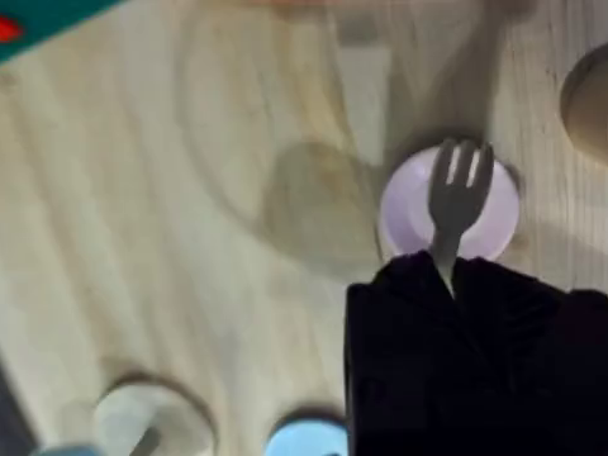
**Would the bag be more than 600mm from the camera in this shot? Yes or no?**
Not visible

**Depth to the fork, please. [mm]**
189mm

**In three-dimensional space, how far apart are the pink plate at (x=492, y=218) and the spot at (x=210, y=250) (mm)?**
183mm

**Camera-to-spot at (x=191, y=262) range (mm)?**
325mm

